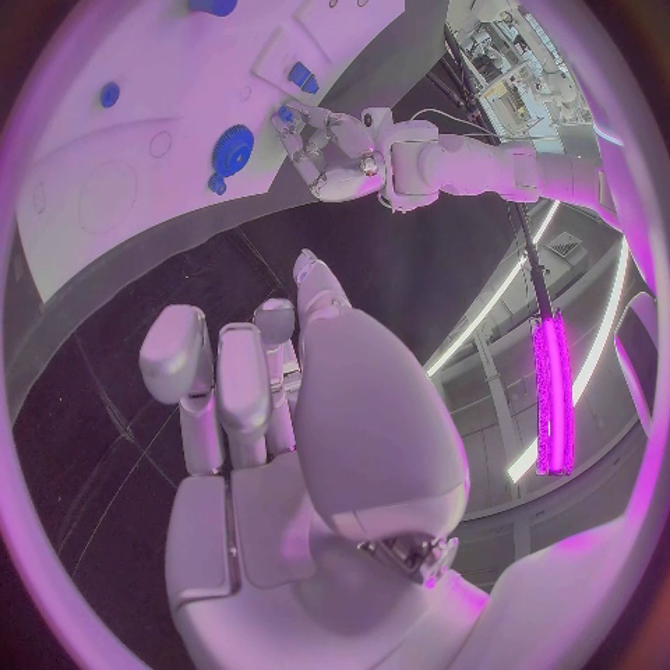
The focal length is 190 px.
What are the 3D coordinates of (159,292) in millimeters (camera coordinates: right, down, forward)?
(-617, -121, 521)

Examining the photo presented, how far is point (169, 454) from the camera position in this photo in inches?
17.83

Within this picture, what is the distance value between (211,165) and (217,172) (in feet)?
0.042

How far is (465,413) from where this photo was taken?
7.569ft

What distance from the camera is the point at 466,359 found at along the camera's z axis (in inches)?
95.65

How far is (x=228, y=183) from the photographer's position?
23.2cm

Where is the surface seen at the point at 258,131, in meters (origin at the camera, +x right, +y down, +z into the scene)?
(-0.097, -0.226, 0.195)

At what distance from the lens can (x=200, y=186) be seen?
185mm

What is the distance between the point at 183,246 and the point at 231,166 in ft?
0.442

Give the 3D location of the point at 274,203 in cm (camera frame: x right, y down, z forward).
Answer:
(-13.6, -26.4, 42.1)

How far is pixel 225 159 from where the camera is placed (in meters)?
0.173

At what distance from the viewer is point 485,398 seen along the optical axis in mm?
2100

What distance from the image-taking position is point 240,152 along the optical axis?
180 mm

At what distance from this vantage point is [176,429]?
1.631ft
